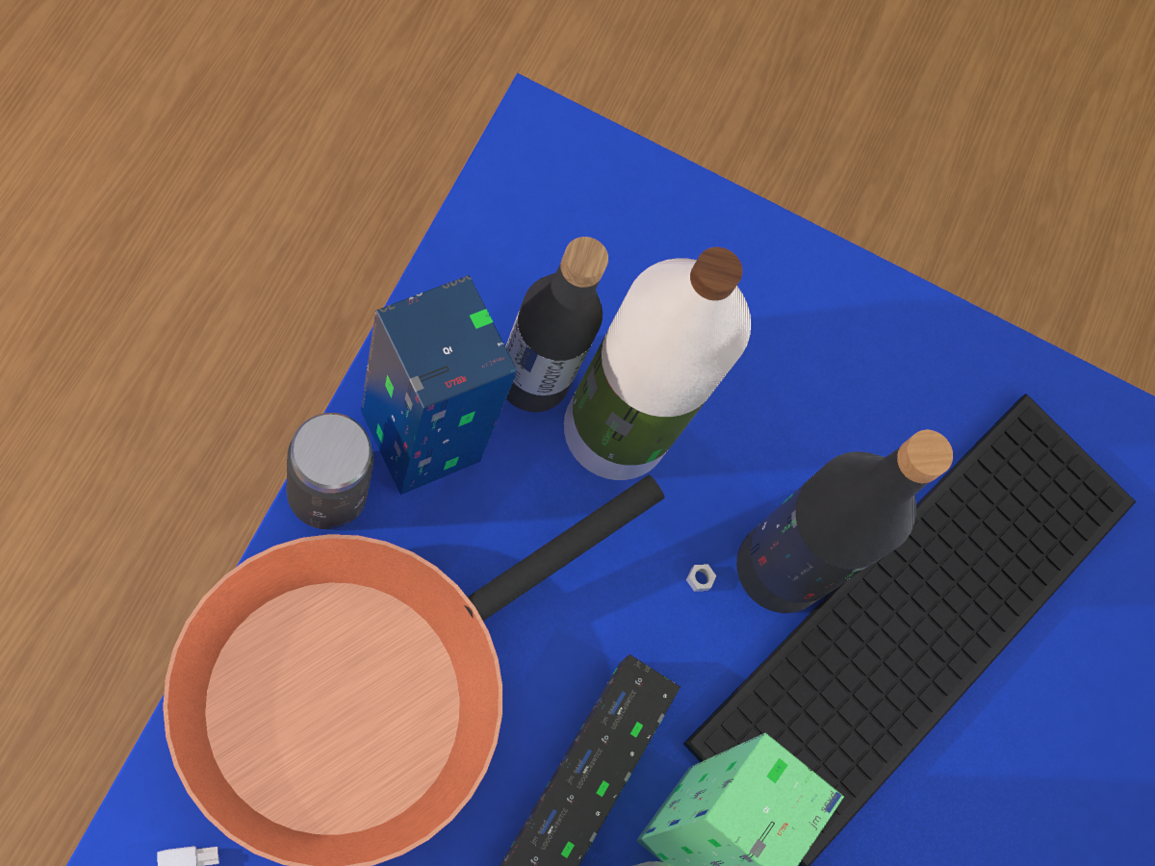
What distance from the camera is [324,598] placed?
3.765 ft

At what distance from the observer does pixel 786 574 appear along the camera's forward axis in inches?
44.62

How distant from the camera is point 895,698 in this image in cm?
119.2

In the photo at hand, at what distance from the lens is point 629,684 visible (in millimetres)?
1136

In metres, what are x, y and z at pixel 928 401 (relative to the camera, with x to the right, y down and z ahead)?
(0.301, -0.027, 1.301)

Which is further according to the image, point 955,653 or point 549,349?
point 955,653

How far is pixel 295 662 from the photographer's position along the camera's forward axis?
1.128 m

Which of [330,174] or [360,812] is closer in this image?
[360,812]

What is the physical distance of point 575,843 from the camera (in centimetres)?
109.1

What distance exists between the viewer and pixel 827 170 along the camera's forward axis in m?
2.183

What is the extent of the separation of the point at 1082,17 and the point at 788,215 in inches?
49.97

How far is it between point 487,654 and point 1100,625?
0.522 metres

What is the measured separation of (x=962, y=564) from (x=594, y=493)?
0.308 m

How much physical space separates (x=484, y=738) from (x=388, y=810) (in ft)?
0.289

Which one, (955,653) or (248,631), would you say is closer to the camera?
(248,631)

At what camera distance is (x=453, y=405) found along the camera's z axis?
1.027m

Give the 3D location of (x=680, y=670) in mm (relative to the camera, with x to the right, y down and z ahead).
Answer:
(81, 185, 1185)

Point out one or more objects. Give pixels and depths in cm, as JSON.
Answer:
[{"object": "bottle", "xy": [556, 327], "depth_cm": 108.7}, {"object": "box", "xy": [742, 810], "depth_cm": 95.9}]
